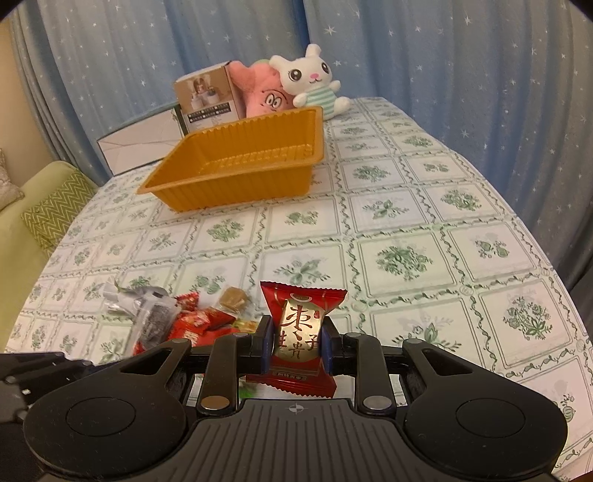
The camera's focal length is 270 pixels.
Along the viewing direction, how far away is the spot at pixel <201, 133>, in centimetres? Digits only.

47.6

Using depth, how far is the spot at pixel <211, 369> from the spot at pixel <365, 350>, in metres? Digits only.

0.048

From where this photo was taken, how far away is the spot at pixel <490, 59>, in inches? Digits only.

19.0

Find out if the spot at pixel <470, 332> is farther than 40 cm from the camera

No

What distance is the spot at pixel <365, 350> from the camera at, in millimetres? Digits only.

83

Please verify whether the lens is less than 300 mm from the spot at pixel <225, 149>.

No

